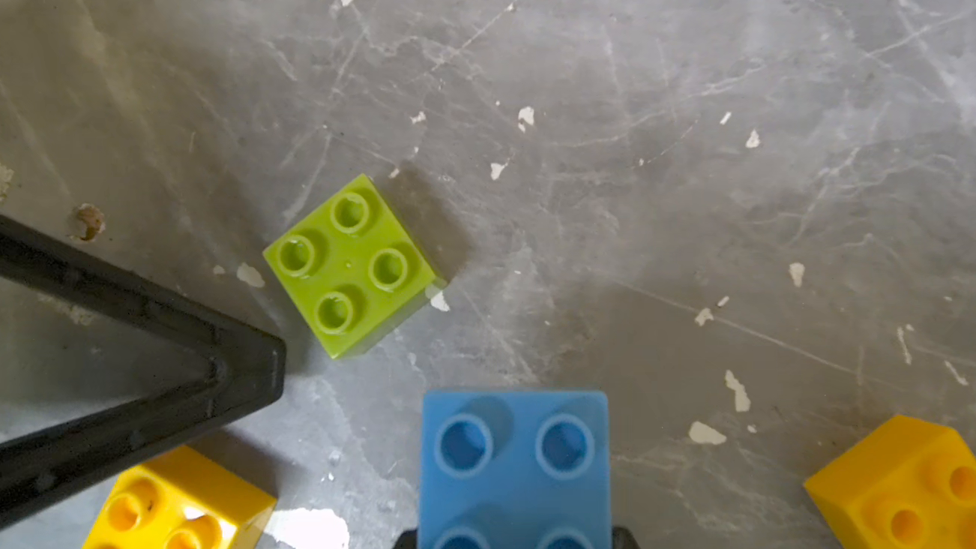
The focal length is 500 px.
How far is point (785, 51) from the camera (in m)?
0.145
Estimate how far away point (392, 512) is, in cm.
13.3
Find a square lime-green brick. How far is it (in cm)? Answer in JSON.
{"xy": [351, 268], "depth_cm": 12.1}
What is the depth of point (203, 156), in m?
0.143
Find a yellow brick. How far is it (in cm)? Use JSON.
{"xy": [926, 527], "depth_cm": 11.3}
